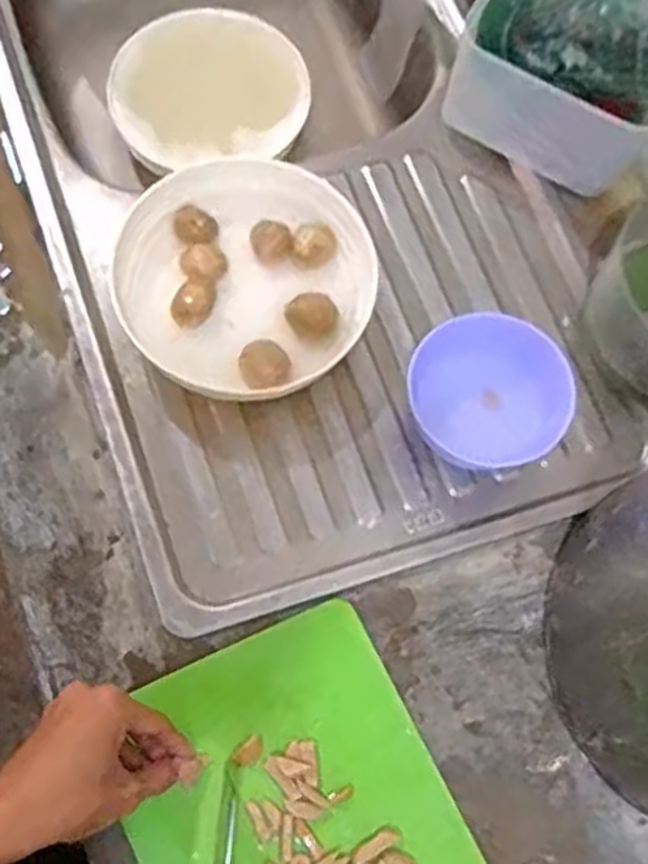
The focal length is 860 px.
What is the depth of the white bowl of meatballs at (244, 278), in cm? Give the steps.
Endpoints: (109, 280), (380, 280)
Physical size ≈ 20.0 cm
Size in pixels = 380 - 109 = 271 px
Distance from the camera = focal length * physical size / size in pixels = 860 * 20.0 / 271 = 63.5 cm
